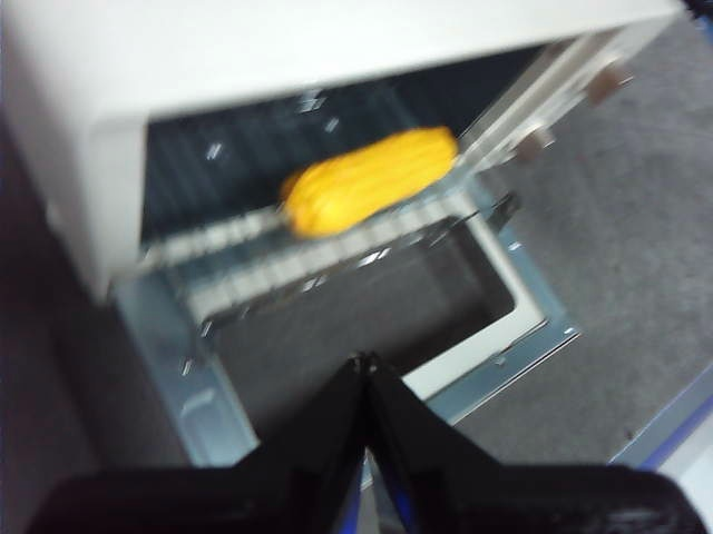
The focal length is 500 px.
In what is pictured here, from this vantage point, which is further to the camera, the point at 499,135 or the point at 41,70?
the point at 499,135

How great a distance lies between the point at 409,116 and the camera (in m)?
0.447

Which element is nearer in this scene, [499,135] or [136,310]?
[136,310]

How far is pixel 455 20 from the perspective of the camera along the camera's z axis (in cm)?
21.4

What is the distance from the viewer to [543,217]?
1.634 ft

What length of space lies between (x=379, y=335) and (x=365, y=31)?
0.231 metres

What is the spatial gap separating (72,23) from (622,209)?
1.798ft

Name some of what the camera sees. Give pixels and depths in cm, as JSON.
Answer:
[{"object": "corn", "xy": [368, 179], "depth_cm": 28.4}]

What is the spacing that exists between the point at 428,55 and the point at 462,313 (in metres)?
0.251

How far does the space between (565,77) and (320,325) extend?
23.3 cm

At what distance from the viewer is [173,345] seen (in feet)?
0.907

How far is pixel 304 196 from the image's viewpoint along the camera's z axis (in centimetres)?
26.2

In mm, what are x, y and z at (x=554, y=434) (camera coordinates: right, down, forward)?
(151, 134, 406)

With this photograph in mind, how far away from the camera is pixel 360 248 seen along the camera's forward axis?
39.3 cm

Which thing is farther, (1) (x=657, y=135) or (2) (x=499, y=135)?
(1) (x=657, y=135)

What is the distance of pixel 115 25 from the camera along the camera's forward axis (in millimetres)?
148

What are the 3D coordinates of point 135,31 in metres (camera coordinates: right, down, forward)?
(-0.067, -0.070, 0.149)

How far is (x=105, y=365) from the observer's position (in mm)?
297
